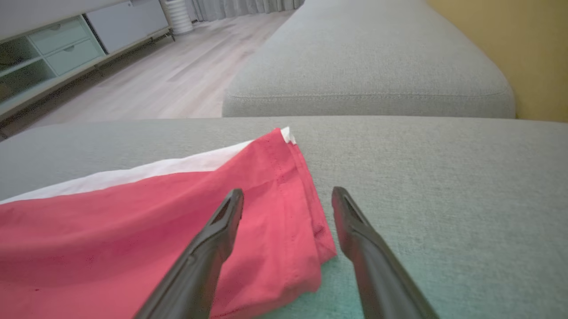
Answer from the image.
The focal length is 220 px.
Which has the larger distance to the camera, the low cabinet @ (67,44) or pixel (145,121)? The low cabinet @ (67,44)
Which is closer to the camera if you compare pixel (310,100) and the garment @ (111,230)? The garment @ (111,230)
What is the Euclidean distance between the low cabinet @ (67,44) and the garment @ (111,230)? 227.5 cm
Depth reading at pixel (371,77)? 38.0 cm
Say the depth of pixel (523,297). 10.6 cm
